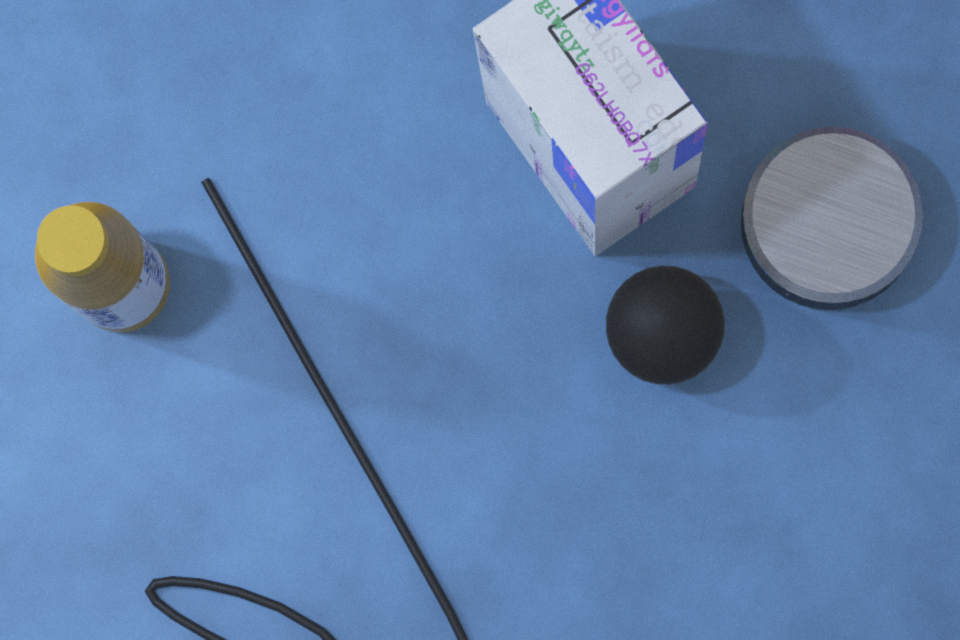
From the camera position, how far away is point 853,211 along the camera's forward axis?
1412 mm

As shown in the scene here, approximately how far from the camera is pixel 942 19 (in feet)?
4.78

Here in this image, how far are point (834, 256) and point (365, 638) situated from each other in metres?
0.29

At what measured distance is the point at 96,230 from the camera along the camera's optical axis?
131.7 centimetres

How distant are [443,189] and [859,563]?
271 mm

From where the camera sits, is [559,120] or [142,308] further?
[142,308]

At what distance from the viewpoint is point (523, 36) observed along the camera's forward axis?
51.09 inches

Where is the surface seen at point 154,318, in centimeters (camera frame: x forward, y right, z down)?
(145.4, -15.9, -0.1)

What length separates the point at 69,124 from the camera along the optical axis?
1468 millimetres

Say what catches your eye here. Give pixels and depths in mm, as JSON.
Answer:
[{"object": "ball", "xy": [665, 325], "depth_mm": 1387}, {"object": "can", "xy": [831, 218], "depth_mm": 1412}]

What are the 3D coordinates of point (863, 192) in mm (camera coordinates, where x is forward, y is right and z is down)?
(1413, 182, -61)

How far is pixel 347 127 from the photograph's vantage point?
4.799ft

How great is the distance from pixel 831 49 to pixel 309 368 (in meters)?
0.30

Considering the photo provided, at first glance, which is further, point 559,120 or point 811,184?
point 811,184

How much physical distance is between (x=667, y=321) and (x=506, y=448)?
0.361 ft

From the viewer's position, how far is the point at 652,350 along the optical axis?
1.39m

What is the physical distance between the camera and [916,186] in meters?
1.42
